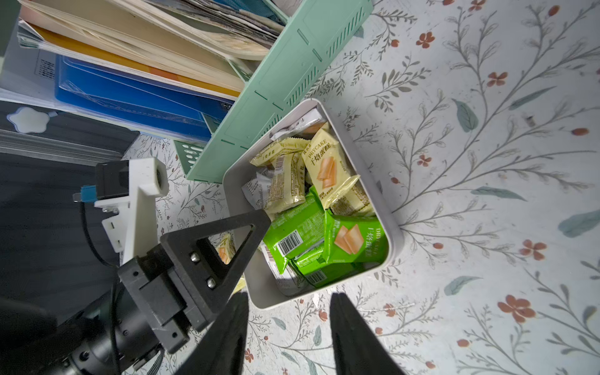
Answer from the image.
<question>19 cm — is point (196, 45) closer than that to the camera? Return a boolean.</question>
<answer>false</answer>
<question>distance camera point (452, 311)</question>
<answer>Estimated at 19.5 cm.</answer>
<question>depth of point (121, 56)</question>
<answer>Roughly 22.4 cm.</answer>
